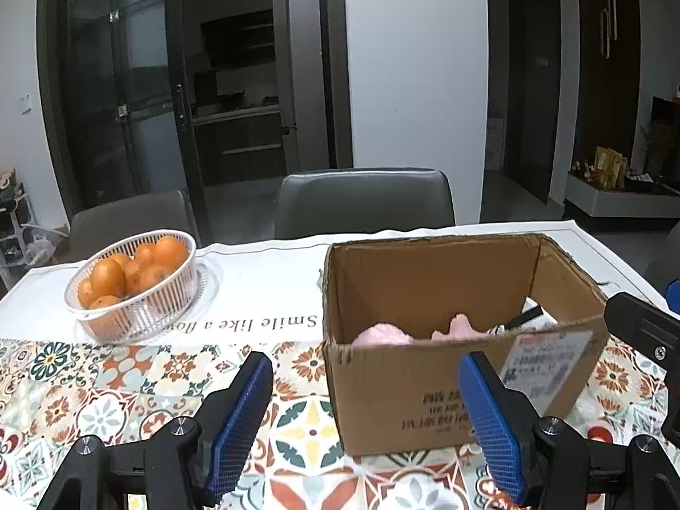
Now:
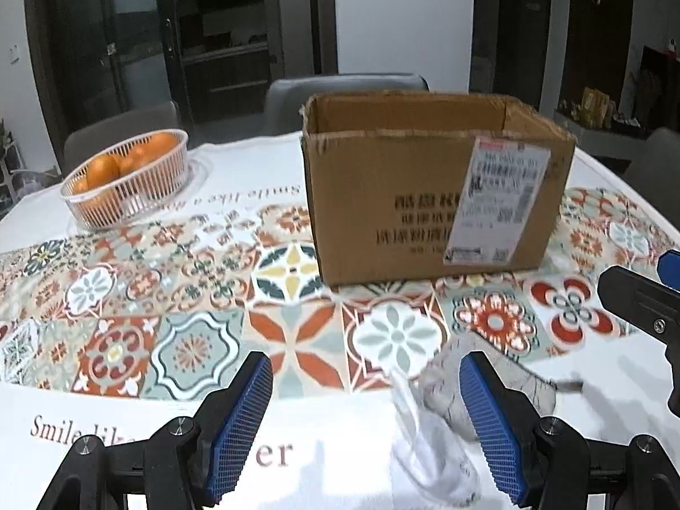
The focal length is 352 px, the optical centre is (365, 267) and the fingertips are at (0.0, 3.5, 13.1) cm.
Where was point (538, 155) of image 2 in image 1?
[578, 338]
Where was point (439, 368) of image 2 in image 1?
out of view
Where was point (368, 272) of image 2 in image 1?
[392, 447]
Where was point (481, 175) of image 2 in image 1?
[516, 367]
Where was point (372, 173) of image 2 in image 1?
[402, 380]
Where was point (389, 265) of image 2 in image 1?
[414, 441]
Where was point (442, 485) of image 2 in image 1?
out of view
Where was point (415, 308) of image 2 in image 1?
[438, 481]
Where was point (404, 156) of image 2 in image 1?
[435, 361]
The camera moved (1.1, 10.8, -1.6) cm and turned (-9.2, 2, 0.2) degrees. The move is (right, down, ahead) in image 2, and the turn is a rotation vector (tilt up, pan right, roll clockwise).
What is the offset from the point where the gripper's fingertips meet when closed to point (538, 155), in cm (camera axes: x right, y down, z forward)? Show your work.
In image 1: (578, 338)
Lens distortion: too large to triangulate
Depth ≈ 25.4 cm
Right of the camera ≈ 14.2 cm
Down from the camera ≈ -9.2 cm
From the fingertips = (right, down, depth) − fingertips = (14.2, -9.2, 25.4) − (0.0, 3.5, 13.1) = (14.2, -12.7, 12.3) cm
Is that point where the fingertips would close? no
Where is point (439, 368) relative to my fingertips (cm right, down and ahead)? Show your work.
In image 1: out of view, so can't triangulate
Depth ≈ 23.5 cm
Right of the camera ≈ 5.1 cm
Down from the camera ≈ 7.0 cm
From the fingertips = (right, down, depth) − fingertips = (5.1, 7.0, 23.5) − (0.0, 3.5, 13.1) = (5.1, 3.5, 10.4) cm
Is that point where the fingertips would close? no
